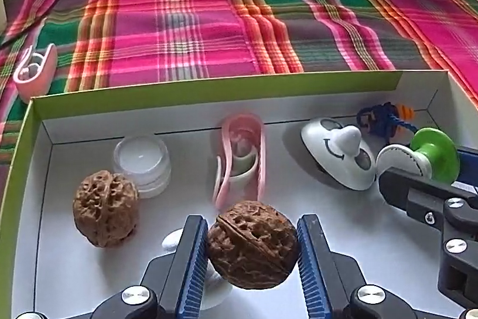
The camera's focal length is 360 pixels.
To grasp the walnut at column 252, row 247, what opening width is needed (inches)? Leave out the unit.
1.1
Need depth of the walnut at column 252, row 247 from the camera. I need it in inches. Leave out the unit.
4.1
